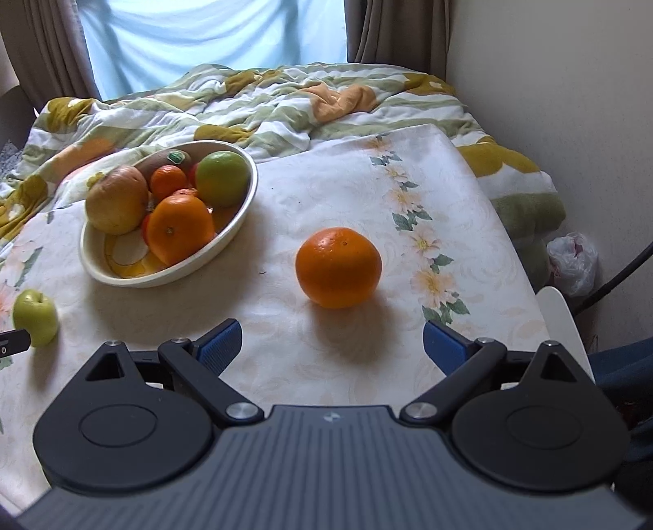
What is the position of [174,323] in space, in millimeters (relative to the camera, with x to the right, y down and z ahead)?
(-120, 56, 208)

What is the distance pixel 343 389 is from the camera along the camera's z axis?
0.179 m

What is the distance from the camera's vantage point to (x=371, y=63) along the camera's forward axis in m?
1.164

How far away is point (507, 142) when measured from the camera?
0.814 meters

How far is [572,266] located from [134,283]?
77.1cm

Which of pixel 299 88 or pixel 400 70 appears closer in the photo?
pixel 299 88

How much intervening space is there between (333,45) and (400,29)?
34.7 centimetres

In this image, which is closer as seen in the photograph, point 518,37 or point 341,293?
point 341,293

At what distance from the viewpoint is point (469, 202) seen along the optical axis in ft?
0.882

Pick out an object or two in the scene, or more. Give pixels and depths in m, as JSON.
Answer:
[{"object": "kiwi", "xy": [169, 159], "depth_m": 0.277}, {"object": "loose orange", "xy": [338, 267], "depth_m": 0.190}]

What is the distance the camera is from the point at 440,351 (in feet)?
0.371

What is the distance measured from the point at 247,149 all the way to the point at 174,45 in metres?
1.098

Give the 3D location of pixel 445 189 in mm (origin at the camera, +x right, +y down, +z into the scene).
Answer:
(116, -61, 288)

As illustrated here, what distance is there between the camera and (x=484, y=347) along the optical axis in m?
0.084

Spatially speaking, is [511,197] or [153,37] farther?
[153,37]

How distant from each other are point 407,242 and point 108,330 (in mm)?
268

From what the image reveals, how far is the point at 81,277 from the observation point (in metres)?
0.236

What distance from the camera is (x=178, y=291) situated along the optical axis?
22.5cm
